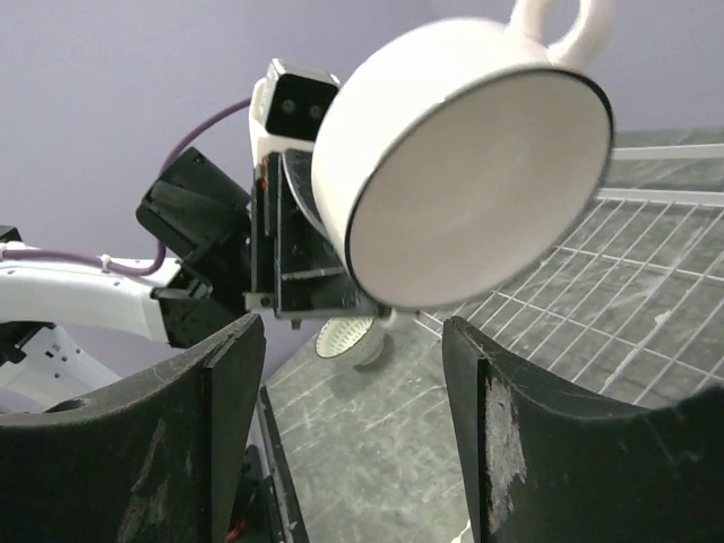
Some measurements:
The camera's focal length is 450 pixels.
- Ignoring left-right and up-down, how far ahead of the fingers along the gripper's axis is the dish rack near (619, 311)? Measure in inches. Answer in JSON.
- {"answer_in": 7}
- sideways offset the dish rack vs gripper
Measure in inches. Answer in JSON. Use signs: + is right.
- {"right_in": 10}
